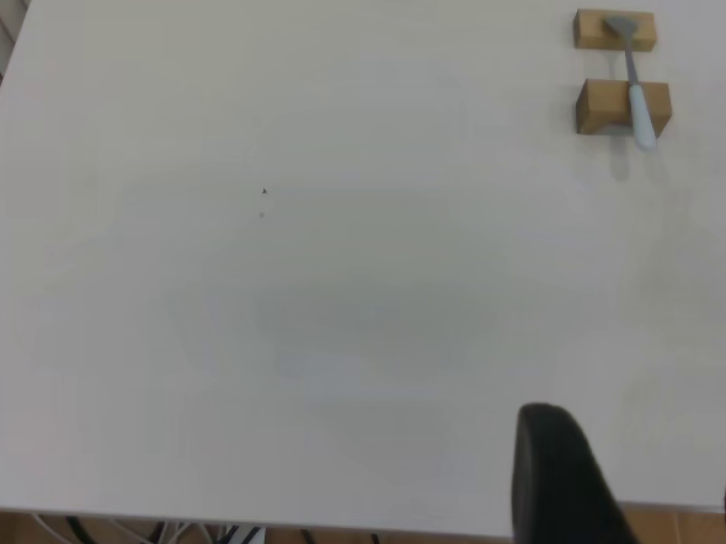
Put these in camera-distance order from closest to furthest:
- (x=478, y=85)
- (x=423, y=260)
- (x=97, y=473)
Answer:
(x=97, y=473) → (x=423, y=260) → (x=478, y=85)

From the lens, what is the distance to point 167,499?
45.6 centimetres

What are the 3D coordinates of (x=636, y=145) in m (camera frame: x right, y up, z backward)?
(0.195, 0.090, -0.542)

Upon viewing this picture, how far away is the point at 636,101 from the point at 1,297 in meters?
0.463

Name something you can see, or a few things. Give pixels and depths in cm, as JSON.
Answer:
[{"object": "spoon", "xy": [636, 92], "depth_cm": 54.8}]

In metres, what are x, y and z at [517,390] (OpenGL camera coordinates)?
(0.099, -0.077, -0.484)

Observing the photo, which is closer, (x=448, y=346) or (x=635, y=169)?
(x=448, y=346)

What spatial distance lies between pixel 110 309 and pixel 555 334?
0.300m

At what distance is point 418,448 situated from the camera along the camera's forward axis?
1.536 feet

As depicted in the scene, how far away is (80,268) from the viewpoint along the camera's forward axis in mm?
527

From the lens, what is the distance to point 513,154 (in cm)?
56.7

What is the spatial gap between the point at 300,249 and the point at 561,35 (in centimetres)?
28.4

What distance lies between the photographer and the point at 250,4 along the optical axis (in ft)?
2.090

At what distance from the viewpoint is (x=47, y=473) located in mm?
464

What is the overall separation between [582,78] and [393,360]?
0.281 meters

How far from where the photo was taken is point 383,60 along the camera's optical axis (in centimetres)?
60.9

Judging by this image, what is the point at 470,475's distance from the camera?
0.460 m

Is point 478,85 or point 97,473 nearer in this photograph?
point 97,473
